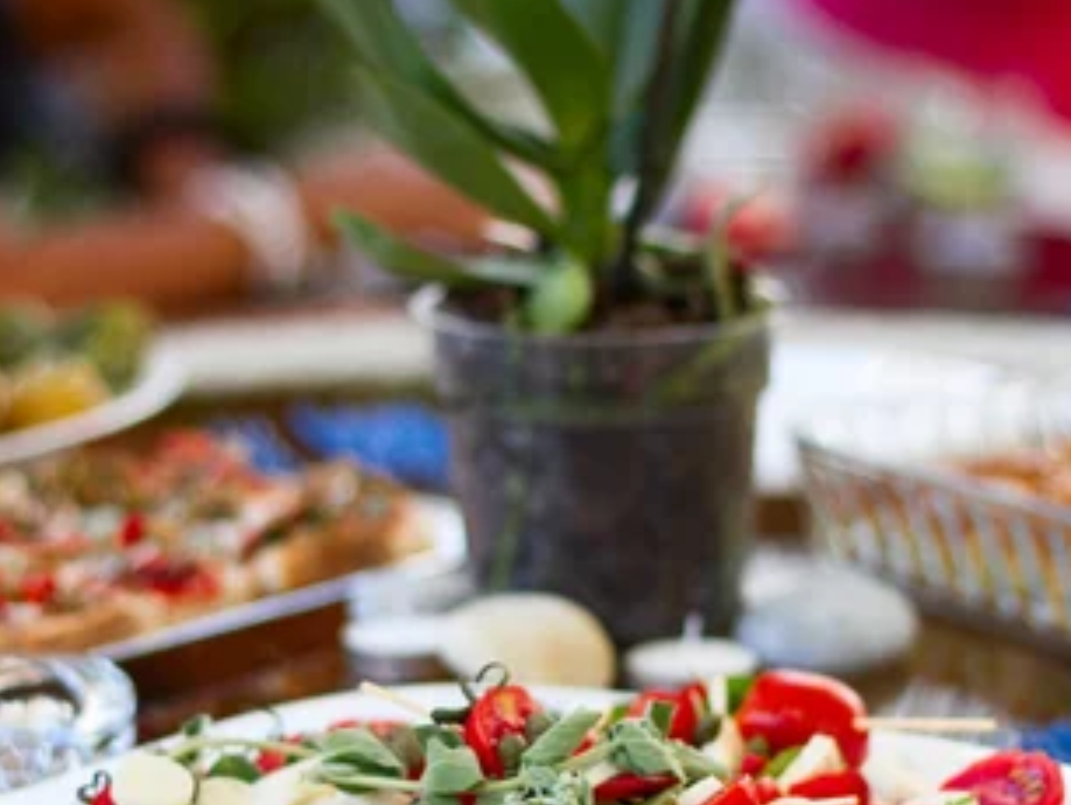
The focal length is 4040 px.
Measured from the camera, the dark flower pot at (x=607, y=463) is 4.2 ft away.
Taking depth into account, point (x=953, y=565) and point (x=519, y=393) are 0.6 ft apart.
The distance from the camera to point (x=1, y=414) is 5.3 ft.
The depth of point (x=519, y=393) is 4.1 ft.
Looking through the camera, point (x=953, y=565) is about 4.4 ft away.
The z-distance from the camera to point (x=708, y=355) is 4.1 ft.
